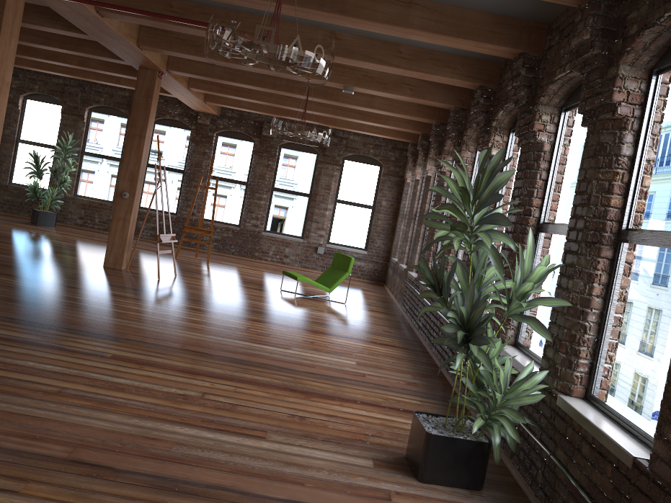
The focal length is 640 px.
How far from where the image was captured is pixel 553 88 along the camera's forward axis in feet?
16.4

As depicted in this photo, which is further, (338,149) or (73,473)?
(338,149)

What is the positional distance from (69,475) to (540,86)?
183 inches

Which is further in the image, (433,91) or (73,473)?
(433,91)

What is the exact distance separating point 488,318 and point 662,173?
50.1 inches

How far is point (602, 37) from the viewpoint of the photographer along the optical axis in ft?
12.6

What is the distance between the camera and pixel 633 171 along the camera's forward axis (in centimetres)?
374

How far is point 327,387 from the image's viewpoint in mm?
5592

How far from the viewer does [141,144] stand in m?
9.65

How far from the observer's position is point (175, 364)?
17.8 feet

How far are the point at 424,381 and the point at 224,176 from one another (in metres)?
9.43

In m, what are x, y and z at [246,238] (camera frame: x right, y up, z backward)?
(-2.02, 0.29, -14.60)

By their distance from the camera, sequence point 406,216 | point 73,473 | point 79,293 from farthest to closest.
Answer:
point 406,216
point 79,293
point 73,473

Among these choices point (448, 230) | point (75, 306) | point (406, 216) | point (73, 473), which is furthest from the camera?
point (406, 216)

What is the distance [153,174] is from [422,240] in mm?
6873

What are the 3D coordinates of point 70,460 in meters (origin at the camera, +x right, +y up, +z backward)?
(-1.37, -1.08, -3.38)

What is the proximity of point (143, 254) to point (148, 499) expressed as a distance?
9412mm

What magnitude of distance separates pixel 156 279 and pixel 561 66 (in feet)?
22.1

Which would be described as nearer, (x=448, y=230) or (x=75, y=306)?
(x=448, y=230)

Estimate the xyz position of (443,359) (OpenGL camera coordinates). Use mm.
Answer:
(1209, -1203, -7183)

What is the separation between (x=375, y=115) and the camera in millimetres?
11101

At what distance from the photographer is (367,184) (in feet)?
48.3

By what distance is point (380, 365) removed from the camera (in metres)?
6.76
